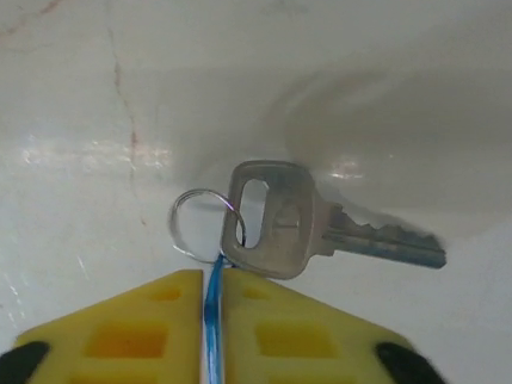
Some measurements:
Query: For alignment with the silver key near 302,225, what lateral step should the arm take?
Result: Roughly 0.8 inches right.
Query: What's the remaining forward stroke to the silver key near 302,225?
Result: I'd say 0.7 inches.
